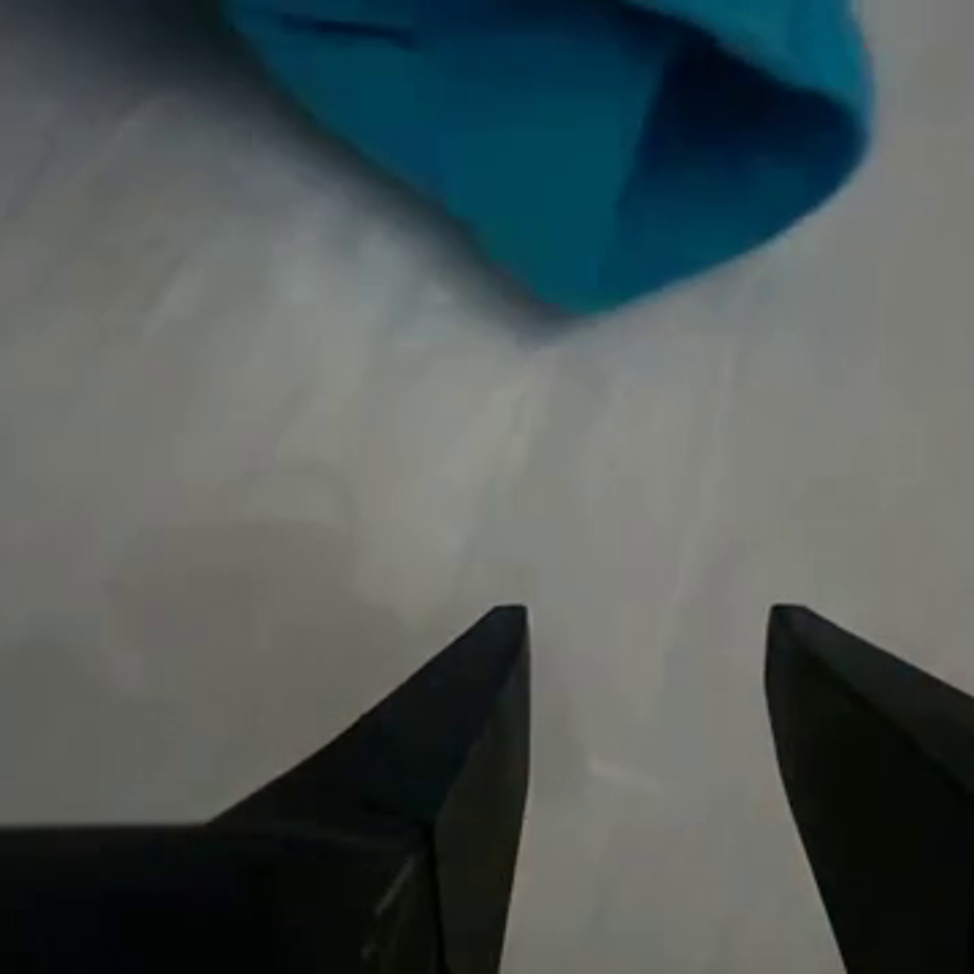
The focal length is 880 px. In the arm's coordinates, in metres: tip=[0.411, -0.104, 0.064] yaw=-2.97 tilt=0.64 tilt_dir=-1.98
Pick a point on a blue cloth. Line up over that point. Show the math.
Blue cloth: at (626, 133)
Spot straight below the gripper: (525, 649)
Error right in the image: about 0.007 m
Error up in the image: about 0.087 m
Image right, in the arm's axes = (cos(yaw), sin(yaw)) = (cos(-2.97), sin(-2.97)) = (-0.985, -0.171)
Image up, in the arm's axes = (-sin(yaw), cos(yaw)) = (0.171, -0.985)
Move = error right * image right + error up * image up = 0.007 * (-0.985, -0.171) + 0.087 * (0.171, -0.985) = (0.008, -0.087) m
New position = tip + move = (0.411, -0.104) + (0.008, -0.087) = (0.419, -0.191) m
Distance to move = sqrt(0.008^2 + (-0.087)^2) = 0.087 m
Lined up to begin with (within 0.02 m)? 0.087 >= 0.02, so no
